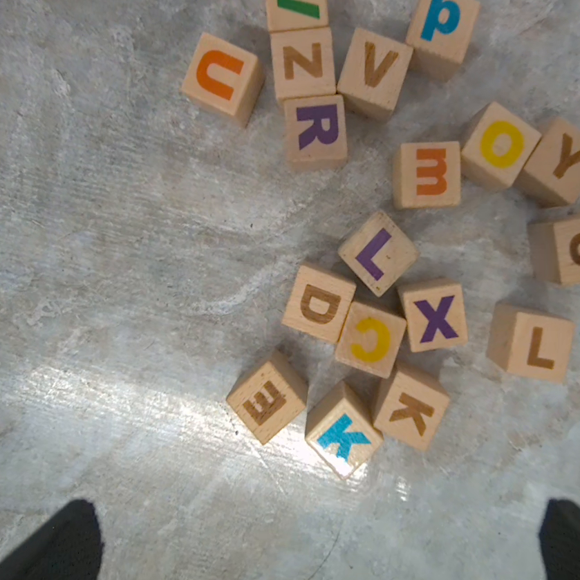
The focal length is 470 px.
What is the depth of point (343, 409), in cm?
23.5
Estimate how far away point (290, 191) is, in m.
0.259
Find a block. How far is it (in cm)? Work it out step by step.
Location: (226, 73)
Opposite edges: (210, 110), (237, 47)
Span in the image = √((237 − 210)² + (110 − 47)²) = 69 px
True span ≈ 3.1 cm
Distance from the camera = focal length × true span ÷ span in the image = 470 × 3.1 ÷ 69 = 21.1 cm
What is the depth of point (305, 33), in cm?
22.5
